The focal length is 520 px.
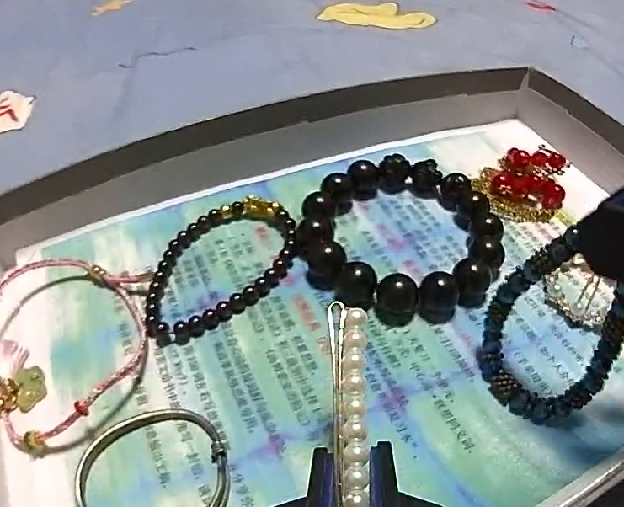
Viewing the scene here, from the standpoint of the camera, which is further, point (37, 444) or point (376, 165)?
point (376, 165)

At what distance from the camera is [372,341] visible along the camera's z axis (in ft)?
0.557

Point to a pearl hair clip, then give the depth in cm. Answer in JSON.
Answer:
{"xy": [351, 404], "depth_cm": 12.3}

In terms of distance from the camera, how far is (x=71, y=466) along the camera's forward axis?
137 millimetres

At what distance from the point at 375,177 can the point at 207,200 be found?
0.073m

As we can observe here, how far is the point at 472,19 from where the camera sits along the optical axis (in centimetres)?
43.0

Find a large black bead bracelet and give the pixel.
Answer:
(398,244)

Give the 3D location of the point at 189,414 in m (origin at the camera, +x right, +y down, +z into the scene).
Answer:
(-0.038, 0.047, 0.148)

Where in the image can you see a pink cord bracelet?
(61, 353)

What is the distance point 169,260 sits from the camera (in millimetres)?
195

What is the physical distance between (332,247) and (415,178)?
0.204 ft

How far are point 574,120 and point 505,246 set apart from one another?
97 millimetres

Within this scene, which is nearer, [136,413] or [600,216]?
[600,216]

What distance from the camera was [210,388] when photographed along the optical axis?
15.7 cm

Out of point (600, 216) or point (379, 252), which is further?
point (379, 252)

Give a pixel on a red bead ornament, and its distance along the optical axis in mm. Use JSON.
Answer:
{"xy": [532, 185], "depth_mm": 224}

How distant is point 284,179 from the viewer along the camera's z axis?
233 mm

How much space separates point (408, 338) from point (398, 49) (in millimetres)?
261

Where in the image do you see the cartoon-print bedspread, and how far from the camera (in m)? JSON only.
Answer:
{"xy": [202, 33], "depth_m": 0.385}

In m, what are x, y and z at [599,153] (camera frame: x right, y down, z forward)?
(0.143, -0.056, 0.233)

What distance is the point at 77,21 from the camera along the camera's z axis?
1.442 ft

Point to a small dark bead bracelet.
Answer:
(220, 278)

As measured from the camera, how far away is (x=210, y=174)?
22.6 cm
